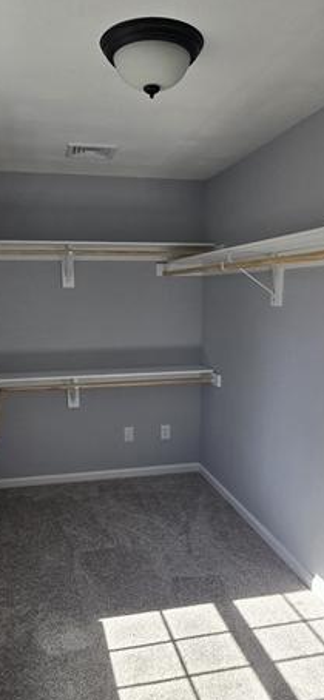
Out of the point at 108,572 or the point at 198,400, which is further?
the point at 198,400

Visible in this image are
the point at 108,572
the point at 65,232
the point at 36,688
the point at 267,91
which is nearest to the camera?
the point at 36,688

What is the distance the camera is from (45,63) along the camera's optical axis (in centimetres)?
196

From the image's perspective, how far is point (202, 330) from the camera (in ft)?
13.4

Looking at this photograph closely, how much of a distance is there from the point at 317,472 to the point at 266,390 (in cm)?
65

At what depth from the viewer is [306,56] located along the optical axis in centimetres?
195

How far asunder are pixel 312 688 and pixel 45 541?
1.70 meters

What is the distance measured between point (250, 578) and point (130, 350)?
1.92m

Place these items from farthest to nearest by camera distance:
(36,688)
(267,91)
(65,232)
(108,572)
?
(65,232), (108,572), (267,91), (36,688)

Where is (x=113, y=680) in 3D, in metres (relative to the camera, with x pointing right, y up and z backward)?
(-0.19, -1.30, -1.90)

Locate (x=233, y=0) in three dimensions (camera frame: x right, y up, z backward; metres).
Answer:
(0.20, 0.97, -1.60)

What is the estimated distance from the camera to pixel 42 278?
372 cm

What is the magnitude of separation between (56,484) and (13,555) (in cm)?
103

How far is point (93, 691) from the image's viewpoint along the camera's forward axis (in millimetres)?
1849

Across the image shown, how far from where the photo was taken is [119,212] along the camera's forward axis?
3.84 meters

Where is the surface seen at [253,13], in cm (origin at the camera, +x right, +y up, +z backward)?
(26, 97, -167)

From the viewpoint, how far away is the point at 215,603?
2.42 meters

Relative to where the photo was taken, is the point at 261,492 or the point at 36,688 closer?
the point at 36,688

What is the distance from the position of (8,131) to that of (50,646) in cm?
246

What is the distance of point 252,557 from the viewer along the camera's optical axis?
9.34 ft

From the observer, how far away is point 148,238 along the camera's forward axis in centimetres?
393

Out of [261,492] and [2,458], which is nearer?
[261,492]

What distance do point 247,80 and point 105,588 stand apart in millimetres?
2359
